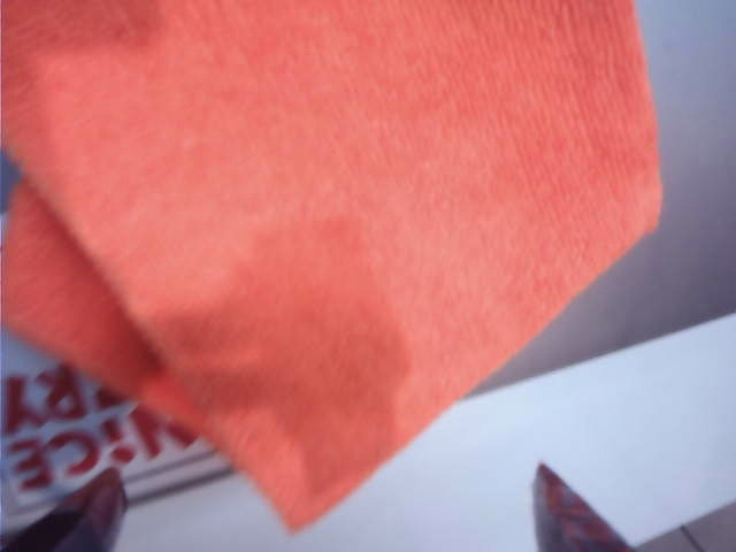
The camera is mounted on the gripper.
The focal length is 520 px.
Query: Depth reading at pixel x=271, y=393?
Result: 133 millimetres
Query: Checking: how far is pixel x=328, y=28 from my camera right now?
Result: 126 millimetres
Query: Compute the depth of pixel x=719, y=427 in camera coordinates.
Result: 273 millimetres
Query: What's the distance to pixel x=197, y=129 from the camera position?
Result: 122 millimetres
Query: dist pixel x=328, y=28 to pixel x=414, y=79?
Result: 25 millimetres
